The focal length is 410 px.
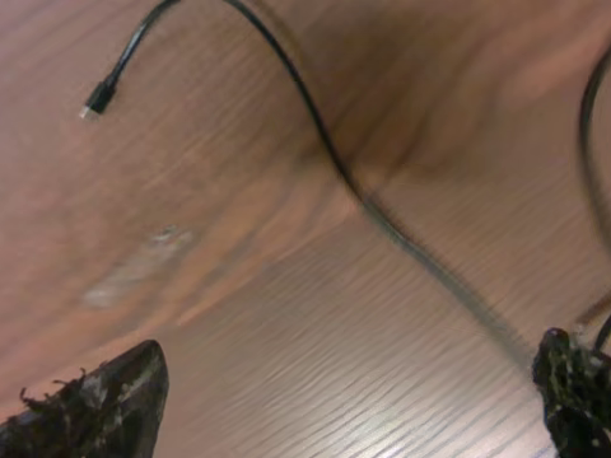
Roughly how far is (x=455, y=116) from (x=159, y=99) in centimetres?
18.3

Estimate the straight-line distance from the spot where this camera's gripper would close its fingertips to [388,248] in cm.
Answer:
13.8

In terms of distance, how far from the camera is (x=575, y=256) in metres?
0.20

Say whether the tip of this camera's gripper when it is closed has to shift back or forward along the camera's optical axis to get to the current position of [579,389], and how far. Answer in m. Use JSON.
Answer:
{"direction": "back", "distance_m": 0.021}

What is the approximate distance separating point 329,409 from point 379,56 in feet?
0.66

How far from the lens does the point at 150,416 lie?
0.09 metres

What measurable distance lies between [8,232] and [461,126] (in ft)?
0.98

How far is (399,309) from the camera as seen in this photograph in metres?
0.22

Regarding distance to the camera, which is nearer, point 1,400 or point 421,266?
point 421,266

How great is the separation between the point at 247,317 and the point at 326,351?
5.0cm

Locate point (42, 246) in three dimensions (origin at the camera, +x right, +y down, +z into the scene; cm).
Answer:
(-17.3, 1.1, 28.6)

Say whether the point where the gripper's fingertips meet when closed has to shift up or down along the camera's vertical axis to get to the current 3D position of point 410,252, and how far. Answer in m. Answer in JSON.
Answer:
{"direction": "up", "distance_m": 0.022}

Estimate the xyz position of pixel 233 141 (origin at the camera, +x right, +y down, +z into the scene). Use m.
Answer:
(-0.043, -0.053, 0.255)

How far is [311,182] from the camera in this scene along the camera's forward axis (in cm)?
23.9

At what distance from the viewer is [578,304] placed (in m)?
0.20

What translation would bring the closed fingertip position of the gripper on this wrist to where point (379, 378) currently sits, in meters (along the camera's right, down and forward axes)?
(0.033, 0.046, 0.126)

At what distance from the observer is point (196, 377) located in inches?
9.85

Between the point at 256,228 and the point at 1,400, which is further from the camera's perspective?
the point at 1,400

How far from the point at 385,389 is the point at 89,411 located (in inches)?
6.95

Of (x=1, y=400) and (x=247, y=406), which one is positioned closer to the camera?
(x=247, y=406)

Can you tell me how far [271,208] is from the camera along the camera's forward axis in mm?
245

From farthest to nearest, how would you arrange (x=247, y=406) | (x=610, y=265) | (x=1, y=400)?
(x=1, y=400), (x=247, y=406), (x=610, y=265)

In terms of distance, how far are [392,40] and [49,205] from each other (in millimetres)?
244

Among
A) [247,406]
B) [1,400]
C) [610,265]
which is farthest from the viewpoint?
[1,400]

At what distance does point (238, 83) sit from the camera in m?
0.26

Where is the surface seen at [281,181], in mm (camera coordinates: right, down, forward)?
(-13, -28, 244)

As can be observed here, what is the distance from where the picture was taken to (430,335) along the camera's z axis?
0.706 feet
